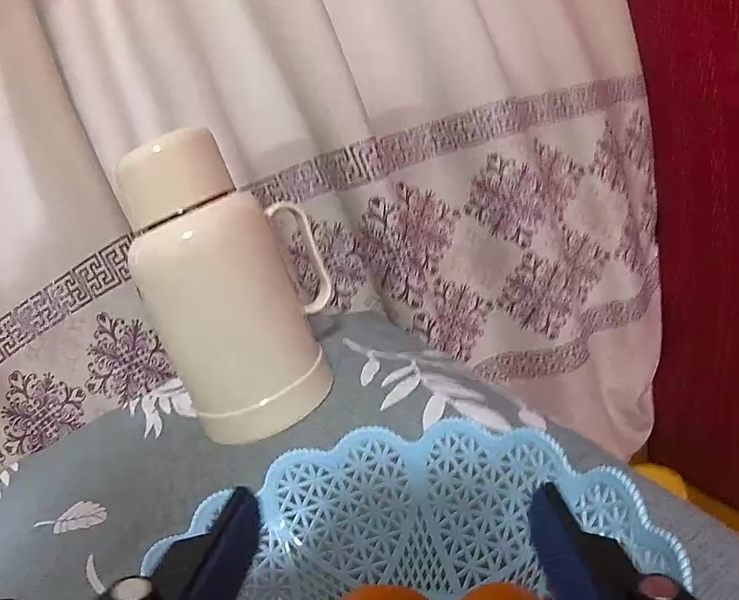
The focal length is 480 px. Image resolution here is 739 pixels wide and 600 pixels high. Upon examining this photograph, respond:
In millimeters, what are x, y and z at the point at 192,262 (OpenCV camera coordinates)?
(-128, -30, 333)

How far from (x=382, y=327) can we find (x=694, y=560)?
0.387 metres

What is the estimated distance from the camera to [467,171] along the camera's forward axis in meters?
0.689

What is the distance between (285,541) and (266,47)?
578mm

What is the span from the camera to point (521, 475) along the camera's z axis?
0.180 meters

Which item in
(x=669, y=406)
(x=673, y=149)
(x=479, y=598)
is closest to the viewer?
(x=479, y=598)

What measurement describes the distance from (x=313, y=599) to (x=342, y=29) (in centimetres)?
66.7

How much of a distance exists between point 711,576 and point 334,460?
0.585ft

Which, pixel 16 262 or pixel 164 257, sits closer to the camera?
pixel 164 257

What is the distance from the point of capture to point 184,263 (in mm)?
333

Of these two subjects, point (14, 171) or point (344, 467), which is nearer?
point (344, 467)

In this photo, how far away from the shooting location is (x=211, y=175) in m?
0.345

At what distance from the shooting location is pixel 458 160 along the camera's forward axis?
68.6 centimetres

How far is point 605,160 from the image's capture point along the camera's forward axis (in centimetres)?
75.2

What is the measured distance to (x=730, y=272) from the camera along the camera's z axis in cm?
73.3

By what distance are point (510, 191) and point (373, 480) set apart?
1.862ft

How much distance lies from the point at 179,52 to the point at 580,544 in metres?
0.643

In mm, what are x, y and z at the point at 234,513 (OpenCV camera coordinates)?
(-30, 46, 95)

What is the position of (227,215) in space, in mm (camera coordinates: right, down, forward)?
(-105, -65, 344)

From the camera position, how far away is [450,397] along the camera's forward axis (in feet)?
1.015

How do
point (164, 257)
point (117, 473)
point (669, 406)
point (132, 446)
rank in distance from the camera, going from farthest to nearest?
point (669, 406)
point (132, 446)
point (117, 473)
point (164, 257)

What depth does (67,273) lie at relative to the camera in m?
0.520

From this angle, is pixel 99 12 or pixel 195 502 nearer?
pixel 195 502
